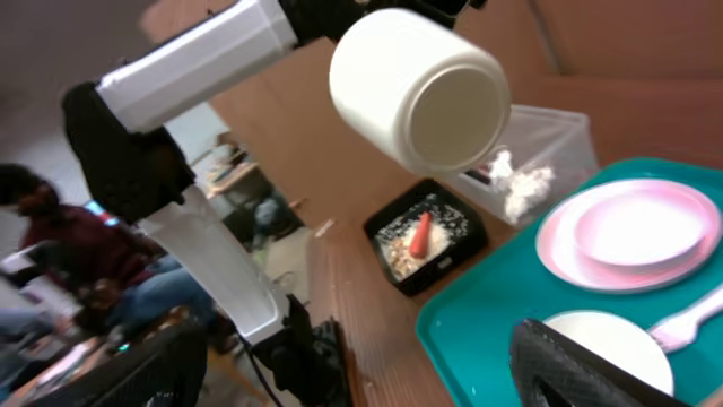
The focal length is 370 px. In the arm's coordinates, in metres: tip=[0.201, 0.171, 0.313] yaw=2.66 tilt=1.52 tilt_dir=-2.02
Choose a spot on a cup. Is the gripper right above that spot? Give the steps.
Cup: pixel (420, 87)
Where the gripper would land: below the picture
Error right in the picture ≈ 0.045 m
Error up in the picture ≈ 0.078 m
Picture right, in the arm's axes = (cos(yaw), sin(yaw)) = (cos(2.66), sin(2.66)) = (-0.886, 0.463)
Picture up, in the arm's axes = (-sin(yaw), cos(yaw)) = (-0.463, -0.886)
Move = error right × picture right + error up × picture up = 0.045 × (-0.886, 0.463) + 0.078 × (-0.463, -0.886) = (-0.076, -0.048) m
Goal = tip + move = (0.201, 0.171) + (-0.076, -0.048) = (0.125, 0.123) m
Distance to move = √((-0.076)² + (-0.048)²) = 0.090 m
Lined up (within 0.02 m)? 0.090 ≥ 0.02, so no
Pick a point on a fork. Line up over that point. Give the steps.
Fork: pixel (689, 322)
Where the gripper would land: below the picture
Error right in the picture ≈ 0.167 m
Error up in the picture ≈ 0.182 m
Picture right, in the arm's axes = (cos(yaw), sin(yaw)) = (cos(2.66), sin(2.66)) = (-0.886, 0.463)
Picture up, in the arm's axes = (-sin(yaw), cos(yaw)) = (-0.463, -0.886)
Move = error right × picture right + error up × picture up = 0.167 × (-0.886, 0.463) + 0.182 × (-0.463, -0.886) = (-0.232, -0.084) m
Goal = tip + move = (0.201, 0.171) + (-0.232, -0.084) = (-0.031, 0.087) m
Distance to move = √((-0.232)² + (-0.084)²) = 0.247 m
Lined up to begin with (within 0.02 m)? 0.247 ≥ 0.02, so no
